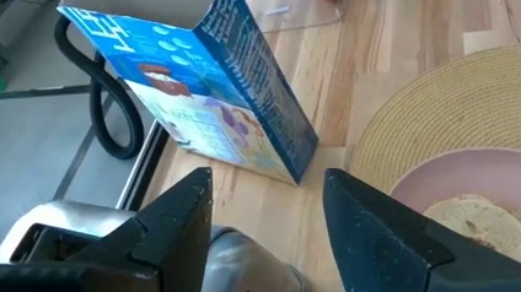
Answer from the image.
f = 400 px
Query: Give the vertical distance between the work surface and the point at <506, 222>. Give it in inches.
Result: 0.9 in
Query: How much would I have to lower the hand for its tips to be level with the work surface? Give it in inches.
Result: 13.1 in
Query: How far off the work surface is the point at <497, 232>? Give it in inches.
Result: 0.9 in
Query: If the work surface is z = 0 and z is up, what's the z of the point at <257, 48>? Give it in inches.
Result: 8.0 in
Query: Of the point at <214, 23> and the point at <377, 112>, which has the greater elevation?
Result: The point at <214, 23>
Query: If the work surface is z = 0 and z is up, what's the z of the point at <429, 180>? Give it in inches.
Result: 0.9 in
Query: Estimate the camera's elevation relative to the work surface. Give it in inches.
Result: 16.7 in
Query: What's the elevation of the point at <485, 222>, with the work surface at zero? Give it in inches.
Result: 1.0 in
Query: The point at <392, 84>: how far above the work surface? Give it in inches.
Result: 0.0 in
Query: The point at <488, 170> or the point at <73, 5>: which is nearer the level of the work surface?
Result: The point at <488, 170>
